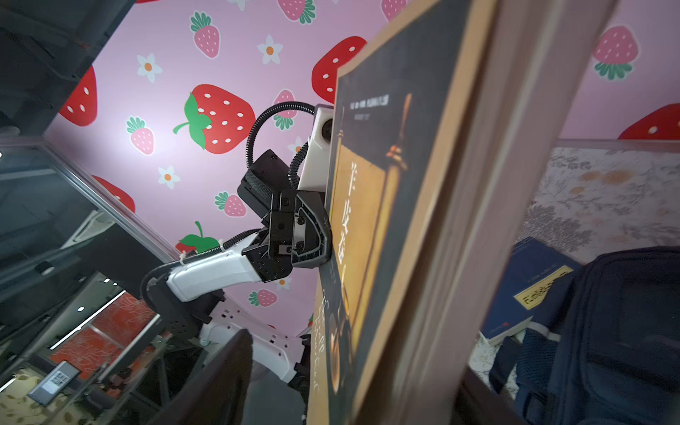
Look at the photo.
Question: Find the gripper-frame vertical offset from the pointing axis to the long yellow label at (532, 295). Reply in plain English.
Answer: The gripper's vertical error to the long yellow label at (532, 295), expressed in its own frame, is 8.2 inches down.

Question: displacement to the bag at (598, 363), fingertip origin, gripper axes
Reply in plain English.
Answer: Along the gripper's own axes, the bag at (598, 363) is offset from the fingertips by 11.2 inches to the right, 6.6 inches down and 3.6 inches forward.

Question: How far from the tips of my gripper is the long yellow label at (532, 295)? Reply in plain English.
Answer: The long yellow label at (532, 295) sits 17.4 inches from the gripper's fingertips.

